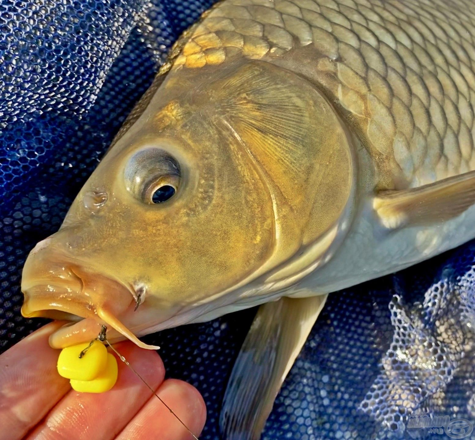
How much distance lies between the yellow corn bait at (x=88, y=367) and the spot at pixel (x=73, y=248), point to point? 1.3 inches
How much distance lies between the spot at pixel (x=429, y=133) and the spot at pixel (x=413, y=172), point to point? 0.6 inches
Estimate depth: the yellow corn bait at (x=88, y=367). 6.8 inches
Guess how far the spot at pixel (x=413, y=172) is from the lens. 8.4 inches
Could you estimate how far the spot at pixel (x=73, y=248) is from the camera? 6.4 inches
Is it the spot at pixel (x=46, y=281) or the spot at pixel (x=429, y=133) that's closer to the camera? the spot at pixel (x=46, y=281)
